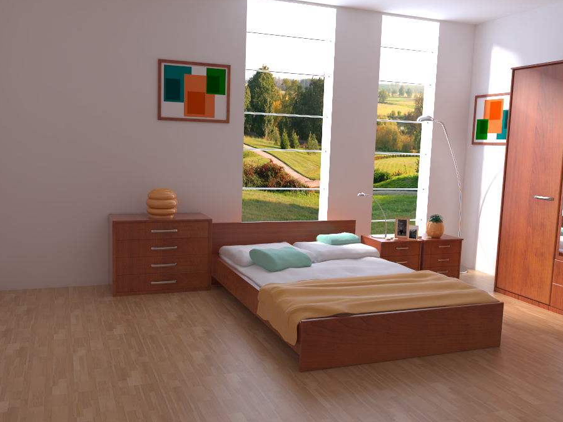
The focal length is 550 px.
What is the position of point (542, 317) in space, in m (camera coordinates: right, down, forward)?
(2.01, 0.83, 4.30)

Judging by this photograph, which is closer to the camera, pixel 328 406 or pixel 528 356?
pixel 328 406

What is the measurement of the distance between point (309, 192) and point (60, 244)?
3800 millimetres

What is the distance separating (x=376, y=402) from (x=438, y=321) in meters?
0.86

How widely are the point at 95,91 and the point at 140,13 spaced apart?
0.76 meters

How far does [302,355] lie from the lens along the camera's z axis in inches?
122

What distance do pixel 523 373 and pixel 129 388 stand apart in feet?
7.22

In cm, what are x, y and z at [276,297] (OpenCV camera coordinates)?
(-3, 55, 348)

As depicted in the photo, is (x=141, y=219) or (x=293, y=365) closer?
(x=293, y=365)

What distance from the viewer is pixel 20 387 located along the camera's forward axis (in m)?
2.79

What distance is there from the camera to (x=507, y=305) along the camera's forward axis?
4.61 metres

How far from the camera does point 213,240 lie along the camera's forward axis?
4875 mm

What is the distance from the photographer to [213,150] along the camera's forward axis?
16.5 feet

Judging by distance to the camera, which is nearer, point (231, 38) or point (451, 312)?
point (451, 312)

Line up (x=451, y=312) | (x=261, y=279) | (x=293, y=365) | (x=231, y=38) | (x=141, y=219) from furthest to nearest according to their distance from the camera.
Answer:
(x=231, y=38), (x=141, y=219), (x=261, y=279), (x=451, y=312), (x=293, y=365)

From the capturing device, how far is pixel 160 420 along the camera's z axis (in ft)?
8.24

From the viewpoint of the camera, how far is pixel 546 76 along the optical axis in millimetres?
4505

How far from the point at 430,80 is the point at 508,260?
83.3 inches

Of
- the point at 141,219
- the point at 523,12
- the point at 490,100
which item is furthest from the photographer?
the point at 490,100

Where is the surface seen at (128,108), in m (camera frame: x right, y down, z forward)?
(-1.30, -0.87, 4.71)

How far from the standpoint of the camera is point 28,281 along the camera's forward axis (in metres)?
4.59

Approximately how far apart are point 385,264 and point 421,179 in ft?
5.92

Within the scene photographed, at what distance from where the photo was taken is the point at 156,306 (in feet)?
13.9
